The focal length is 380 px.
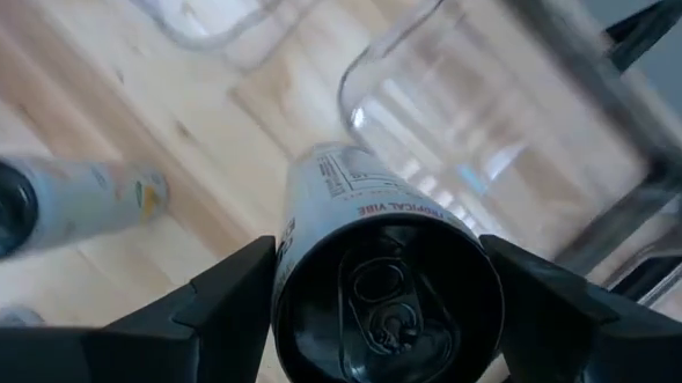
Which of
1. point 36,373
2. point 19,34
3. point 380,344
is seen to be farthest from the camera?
point 19,34

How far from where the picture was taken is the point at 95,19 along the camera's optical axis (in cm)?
33.2

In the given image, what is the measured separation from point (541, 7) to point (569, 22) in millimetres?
27

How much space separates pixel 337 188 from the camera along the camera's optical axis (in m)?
0.105

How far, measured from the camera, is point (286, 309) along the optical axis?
0.086m

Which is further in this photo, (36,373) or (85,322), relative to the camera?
(85,322)

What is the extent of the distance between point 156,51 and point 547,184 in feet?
1.238

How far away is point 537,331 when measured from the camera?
0.076 m

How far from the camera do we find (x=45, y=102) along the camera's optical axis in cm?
33.4

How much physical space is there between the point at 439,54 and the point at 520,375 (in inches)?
12.19

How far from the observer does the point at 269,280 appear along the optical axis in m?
0.097

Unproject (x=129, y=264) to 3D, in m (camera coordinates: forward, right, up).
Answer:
(0.344, -0.195, -0.067)

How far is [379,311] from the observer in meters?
0.087

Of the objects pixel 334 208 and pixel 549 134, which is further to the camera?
pixel 549 134

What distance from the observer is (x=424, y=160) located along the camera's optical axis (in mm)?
346

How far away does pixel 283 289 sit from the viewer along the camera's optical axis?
3.28 inches

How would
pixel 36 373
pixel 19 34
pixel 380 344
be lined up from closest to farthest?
pixel 36 373
pixel 380 344
pixel 19 34

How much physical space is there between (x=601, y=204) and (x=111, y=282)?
0.463 meters

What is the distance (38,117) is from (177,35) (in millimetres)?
146

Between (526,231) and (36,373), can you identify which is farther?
(526,231)

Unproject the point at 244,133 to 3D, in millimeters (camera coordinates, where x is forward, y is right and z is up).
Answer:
(341, -87, 52)

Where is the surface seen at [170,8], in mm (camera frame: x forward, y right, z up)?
(333, -152, 163)

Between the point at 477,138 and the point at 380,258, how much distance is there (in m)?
0.290
